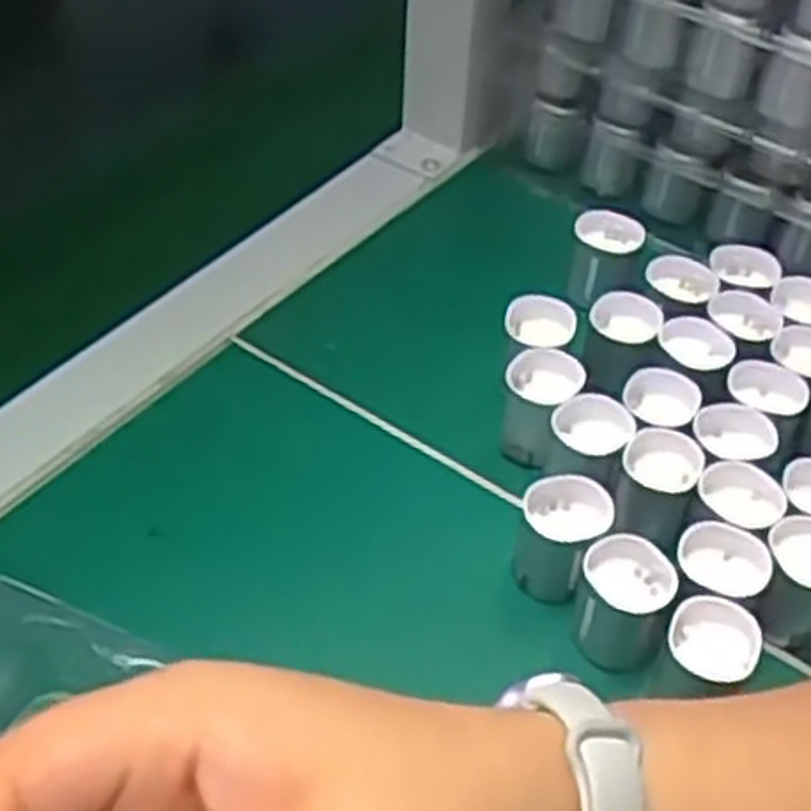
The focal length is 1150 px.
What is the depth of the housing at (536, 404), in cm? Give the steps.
Opposite edges: (561, 349), (504, 455)
True size ≈ 4.7 cm
Size in pixels = √((561 − 504)² + (455 − 349)²) = 120 px
Depth = focal length × true size / size in pixels = 1150 × 4.7 / 120 = 45.0 cm
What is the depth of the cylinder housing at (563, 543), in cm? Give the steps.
Opposite edges: (562, 475), (562, 602)
True size ≈ 4.5 cm
Size in pixels = 602 − 475 = 127 px
Depth = focal length × true size / size in pixels = 1150 × 4.5 / 127 = 40.7 cm
